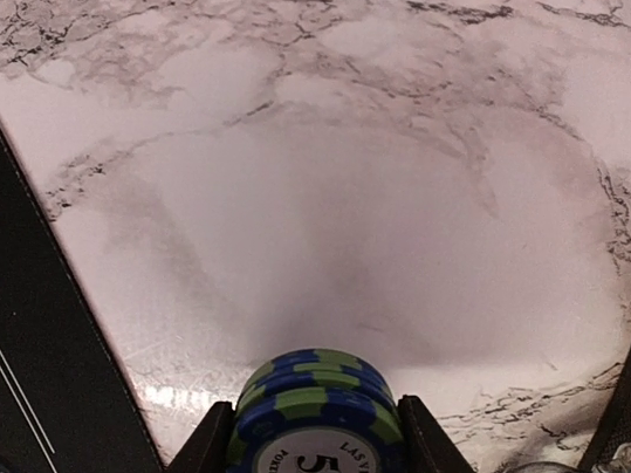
(1) Measured from the camera, is pixel (576,348) farther than pixel (242,465)?
Solution: yep
(2) Please tell me the depth of pixel (338,40) as seen from the camera. I need it in cm.
Solution: 9.2
(3) How far away from the viewer does pixel (100,0) sit? I need it in cm.
Solution: 8.8
(4) Under 20 cm from the camera, pixel (611,7)?
Solution: yep
